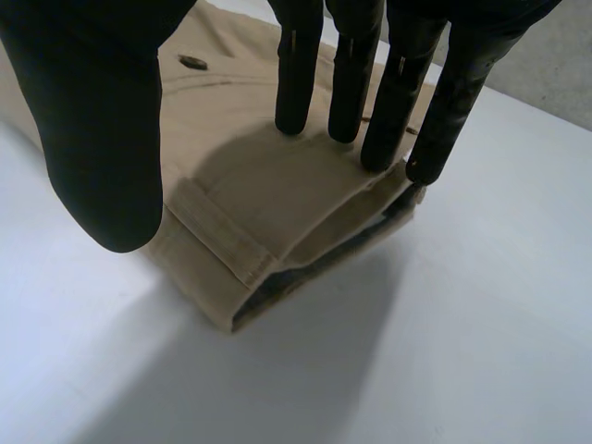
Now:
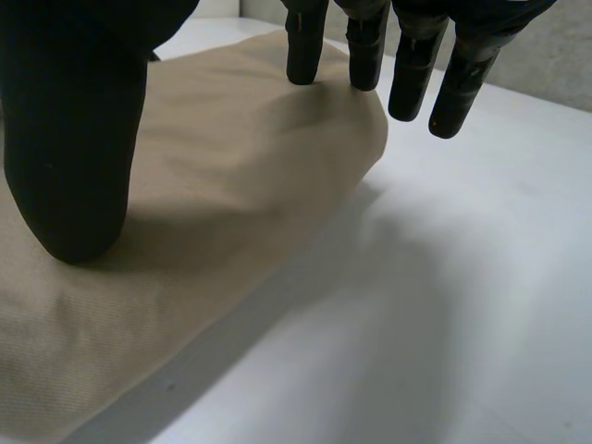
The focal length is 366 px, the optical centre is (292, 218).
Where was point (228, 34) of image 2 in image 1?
out of view
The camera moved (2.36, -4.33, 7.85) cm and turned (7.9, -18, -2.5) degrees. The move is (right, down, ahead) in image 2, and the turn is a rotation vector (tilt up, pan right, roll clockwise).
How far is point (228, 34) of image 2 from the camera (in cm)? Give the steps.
In image 1: out of view, so can't triangulate
Estimated depth: about 68.1 cm
